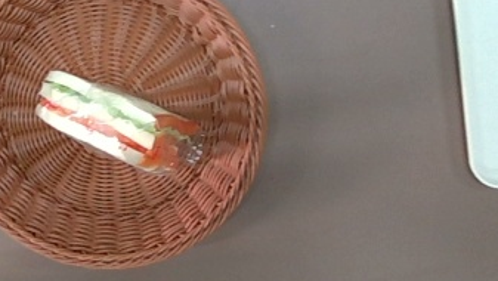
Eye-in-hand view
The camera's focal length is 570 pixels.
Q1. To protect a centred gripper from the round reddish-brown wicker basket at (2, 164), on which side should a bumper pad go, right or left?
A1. Left

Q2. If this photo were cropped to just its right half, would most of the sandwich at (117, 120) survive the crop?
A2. No

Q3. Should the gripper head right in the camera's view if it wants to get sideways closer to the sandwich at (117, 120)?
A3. No

